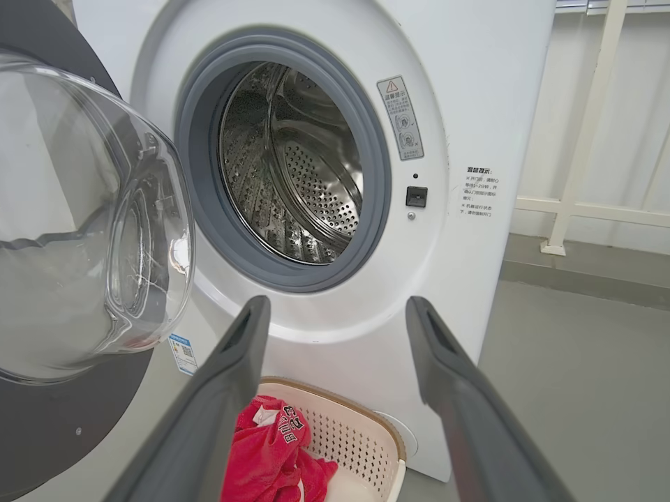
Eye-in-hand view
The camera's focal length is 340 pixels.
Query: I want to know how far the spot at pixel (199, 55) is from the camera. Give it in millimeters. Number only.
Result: 442
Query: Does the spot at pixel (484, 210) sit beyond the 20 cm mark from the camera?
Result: yes
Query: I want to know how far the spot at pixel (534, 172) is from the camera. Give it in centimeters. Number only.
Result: 119.8
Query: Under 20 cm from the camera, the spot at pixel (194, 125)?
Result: no
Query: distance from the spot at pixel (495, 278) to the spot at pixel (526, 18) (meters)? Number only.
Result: 0.228
